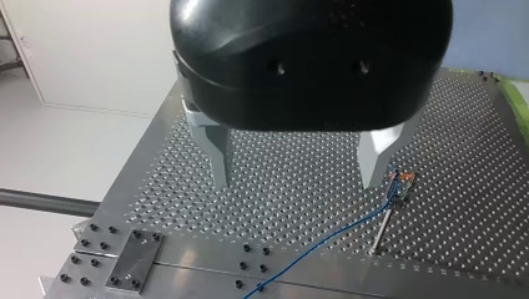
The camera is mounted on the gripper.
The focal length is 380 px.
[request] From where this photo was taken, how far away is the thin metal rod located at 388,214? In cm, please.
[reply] 53.0 cm
